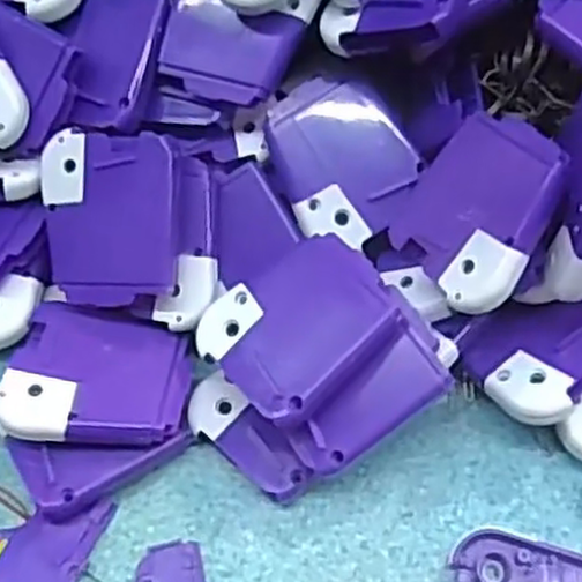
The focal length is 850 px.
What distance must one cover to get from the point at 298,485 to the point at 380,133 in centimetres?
13.0

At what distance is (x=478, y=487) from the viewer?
0.308m

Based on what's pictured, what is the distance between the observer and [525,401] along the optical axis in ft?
0.964

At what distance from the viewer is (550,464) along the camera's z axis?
31.1 cm

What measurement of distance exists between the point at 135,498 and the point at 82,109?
0.142 metres

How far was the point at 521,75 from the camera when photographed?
1.005 ft

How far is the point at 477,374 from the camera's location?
307 millimetres

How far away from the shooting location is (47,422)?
0.287 metres

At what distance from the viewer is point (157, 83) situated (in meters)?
0.315

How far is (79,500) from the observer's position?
0.293 meters

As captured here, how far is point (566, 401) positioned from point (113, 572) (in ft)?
0.538

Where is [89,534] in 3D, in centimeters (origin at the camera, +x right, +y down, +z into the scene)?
(-6.9, 8.2, 29.9)

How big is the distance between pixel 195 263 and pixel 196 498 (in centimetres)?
8.3

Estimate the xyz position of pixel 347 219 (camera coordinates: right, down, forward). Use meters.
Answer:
(0.021, -0.026, 0.312)

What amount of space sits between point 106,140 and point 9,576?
0.151m

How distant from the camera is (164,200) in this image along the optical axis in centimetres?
29.6

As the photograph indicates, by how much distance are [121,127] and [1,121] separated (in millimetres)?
41

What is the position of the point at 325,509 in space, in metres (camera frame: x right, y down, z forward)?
(0.012, 0.077, 0.306)
